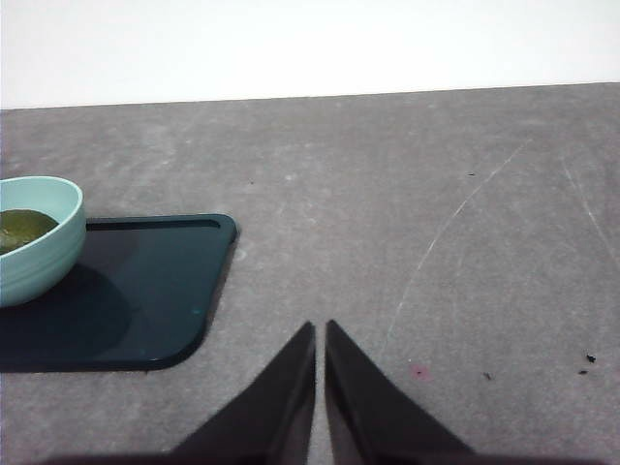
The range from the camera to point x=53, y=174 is 19.3 in.
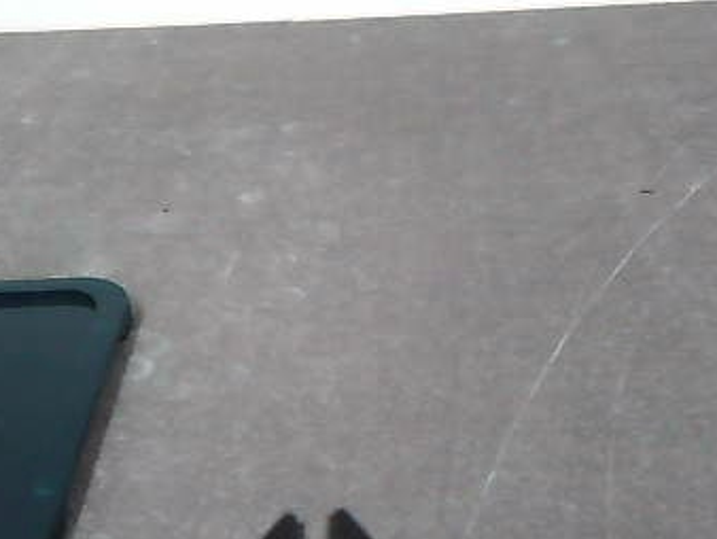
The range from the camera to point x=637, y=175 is 18.4 in.
